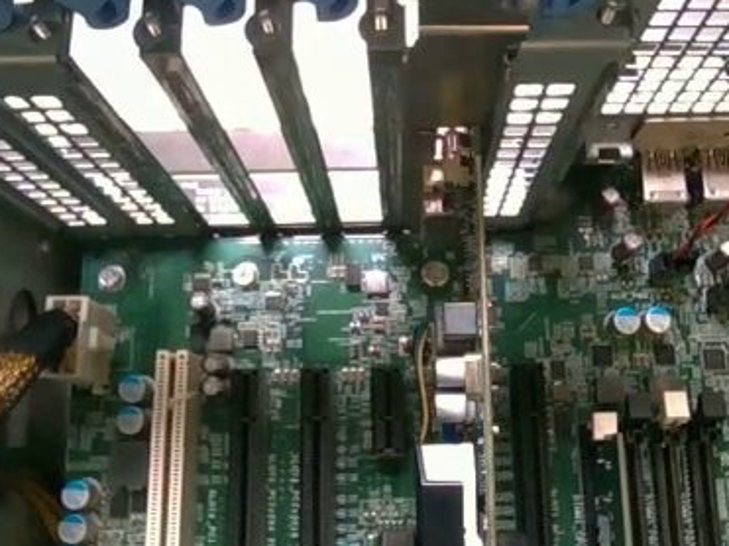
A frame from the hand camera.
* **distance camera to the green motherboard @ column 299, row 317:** 24 centimetres
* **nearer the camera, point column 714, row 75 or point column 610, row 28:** point column 610, row 28
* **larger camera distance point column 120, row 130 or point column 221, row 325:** point column 221, row 325
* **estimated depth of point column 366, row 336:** 24 centimetres
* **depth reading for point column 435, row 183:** 19 centimetres
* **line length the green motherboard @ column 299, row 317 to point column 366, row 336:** 2 centimetres
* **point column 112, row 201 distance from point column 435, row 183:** 9 centimetres
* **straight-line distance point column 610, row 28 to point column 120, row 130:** 10 centimetres
